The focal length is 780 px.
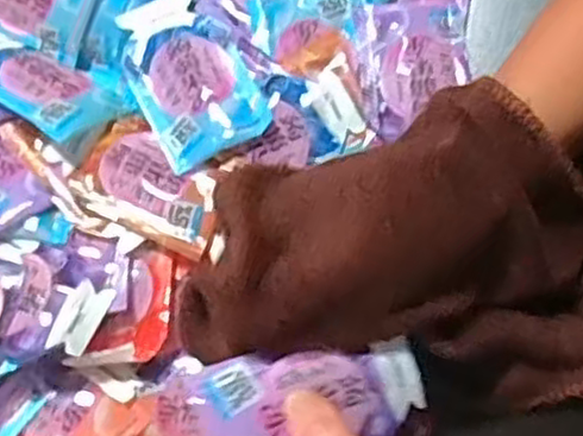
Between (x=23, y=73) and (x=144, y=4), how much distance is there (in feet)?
0.199

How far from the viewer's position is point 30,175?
0.355 metres

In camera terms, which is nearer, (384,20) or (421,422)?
(421,422)

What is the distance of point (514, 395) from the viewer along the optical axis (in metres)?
0.301

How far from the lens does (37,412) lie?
13.30 inches

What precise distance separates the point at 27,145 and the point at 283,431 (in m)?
0.182

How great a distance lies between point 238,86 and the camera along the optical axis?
352 mm

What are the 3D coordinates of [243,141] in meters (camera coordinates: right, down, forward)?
(-0.019, -0.032, 0.346)

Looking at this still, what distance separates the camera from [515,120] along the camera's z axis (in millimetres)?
273

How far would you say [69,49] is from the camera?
38.3cm

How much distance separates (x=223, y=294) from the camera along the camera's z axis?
0.259 metres

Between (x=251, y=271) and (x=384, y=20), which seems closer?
(x=251, y=271)

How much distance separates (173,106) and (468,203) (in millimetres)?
149

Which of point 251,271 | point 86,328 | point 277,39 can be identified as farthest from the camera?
point 277,39

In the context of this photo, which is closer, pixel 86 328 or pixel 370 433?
pixel 370 433

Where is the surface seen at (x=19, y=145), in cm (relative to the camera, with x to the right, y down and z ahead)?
(-11.5, -3.0, 36.4)

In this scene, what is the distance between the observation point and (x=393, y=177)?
0.881 ft

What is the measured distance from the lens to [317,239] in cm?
26.6

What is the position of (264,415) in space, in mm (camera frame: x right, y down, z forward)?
(-9, 66, 259)

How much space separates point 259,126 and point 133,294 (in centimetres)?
8.9

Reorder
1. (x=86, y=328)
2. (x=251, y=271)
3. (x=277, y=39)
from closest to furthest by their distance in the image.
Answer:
(x=251, y=271) < (x=86, y=328) < (x=277, y=39)

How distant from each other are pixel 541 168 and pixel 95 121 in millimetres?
191

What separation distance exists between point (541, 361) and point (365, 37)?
0.161 m
